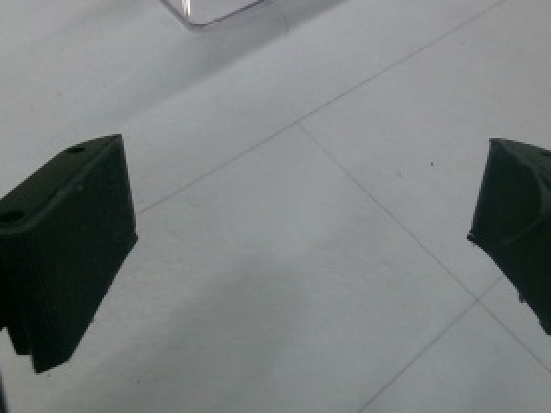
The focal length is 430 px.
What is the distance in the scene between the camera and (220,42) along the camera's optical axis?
19.7 centimetres

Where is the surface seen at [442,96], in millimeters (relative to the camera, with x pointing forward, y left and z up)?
(183, -71, 47)

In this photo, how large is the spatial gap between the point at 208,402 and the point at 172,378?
13 millimetres

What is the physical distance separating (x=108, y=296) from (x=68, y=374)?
24mm

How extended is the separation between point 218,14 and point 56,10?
0.077 m

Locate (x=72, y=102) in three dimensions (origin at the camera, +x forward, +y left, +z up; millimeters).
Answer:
(176, 83, 42)

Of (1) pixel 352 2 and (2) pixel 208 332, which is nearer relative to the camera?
(2) pixel 208 332

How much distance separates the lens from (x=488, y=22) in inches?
8.22

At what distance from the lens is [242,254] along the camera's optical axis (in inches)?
5.70

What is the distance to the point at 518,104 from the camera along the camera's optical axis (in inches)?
7.17

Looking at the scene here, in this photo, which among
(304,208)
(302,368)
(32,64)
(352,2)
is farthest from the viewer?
(352,2)

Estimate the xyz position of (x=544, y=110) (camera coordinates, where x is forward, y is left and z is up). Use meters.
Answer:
(0.181, -0.113, 0.040)

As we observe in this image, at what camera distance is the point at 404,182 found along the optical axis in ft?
0.526

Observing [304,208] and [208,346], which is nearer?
[208,346]

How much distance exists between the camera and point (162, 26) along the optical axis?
202mm

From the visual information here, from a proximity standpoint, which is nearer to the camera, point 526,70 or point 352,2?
point 526,70

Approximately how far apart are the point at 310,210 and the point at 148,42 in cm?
11.2

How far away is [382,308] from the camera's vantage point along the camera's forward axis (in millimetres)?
136

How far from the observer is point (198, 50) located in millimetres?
194

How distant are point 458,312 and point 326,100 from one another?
0.096 meters

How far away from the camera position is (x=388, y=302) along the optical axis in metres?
0.137

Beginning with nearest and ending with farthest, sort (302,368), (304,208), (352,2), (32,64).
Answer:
(302,368) < (304,208) < (32,64) < (352,2)

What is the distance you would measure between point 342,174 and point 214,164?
48mm
